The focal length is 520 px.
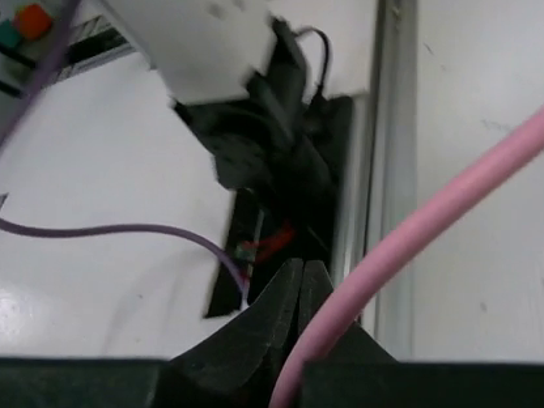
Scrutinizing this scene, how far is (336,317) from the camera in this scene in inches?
3.39

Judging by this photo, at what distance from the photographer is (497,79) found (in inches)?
15.23

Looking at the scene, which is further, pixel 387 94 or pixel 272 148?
pixel 387 94

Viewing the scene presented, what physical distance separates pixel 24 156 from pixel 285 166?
53.9 cm

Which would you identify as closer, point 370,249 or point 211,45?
point 211,45

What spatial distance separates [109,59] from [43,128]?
0.457ft

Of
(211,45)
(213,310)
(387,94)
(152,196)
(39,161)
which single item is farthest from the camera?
(39,161)

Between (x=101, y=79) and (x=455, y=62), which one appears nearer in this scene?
(x=455, y=62)

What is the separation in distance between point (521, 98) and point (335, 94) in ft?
0.54

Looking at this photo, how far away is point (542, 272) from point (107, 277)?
0.38 meters

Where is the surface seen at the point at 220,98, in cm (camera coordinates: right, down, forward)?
(-2.9, -6.0, 29.7)

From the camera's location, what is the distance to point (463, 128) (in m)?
0.38

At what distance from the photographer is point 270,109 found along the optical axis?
0.30 meters

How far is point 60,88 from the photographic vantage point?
2.686 feet

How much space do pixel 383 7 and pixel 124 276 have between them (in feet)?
1.22

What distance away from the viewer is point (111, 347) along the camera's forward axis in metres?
0.45

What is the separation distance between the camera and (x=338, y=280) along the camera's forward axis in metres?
0.36

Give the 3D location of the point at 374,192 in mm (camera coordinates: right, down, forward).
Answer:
(80, -9, 395)

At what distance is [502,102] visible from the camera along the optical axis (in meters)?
0.37

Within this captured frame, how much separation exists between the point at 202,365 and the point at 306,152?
29.8cm

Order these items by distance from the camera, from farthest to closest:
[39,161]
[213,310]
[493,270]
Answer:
[39,161], [213,310], [493,270]

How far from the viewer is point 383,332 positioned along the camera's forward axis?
328mm

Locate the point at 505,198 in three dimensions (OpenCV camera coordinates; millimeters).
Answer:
(157, -4, 331)
